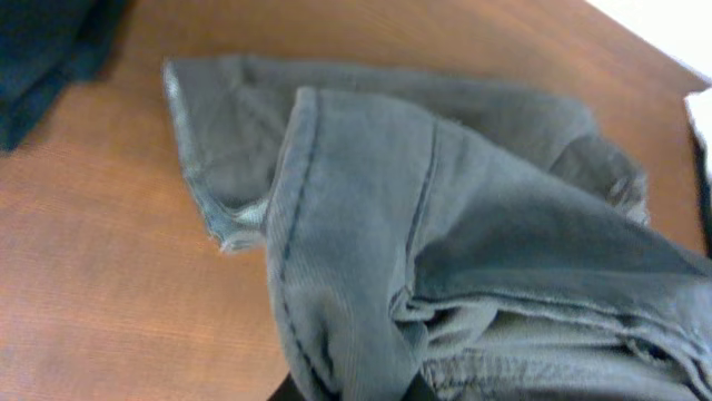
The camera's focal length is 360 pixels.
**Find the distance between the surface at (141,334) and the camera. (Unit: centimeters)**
27 centimeters

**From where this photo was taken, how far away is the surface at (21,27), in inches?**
10 inches

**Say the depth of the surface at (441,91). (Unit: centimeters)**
42 centimeters

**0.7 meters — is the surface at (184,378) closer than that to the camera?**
yes

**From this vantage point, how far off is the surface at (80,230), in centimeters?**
27 centimeters

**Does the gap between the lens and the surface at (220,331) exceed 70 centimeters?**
no

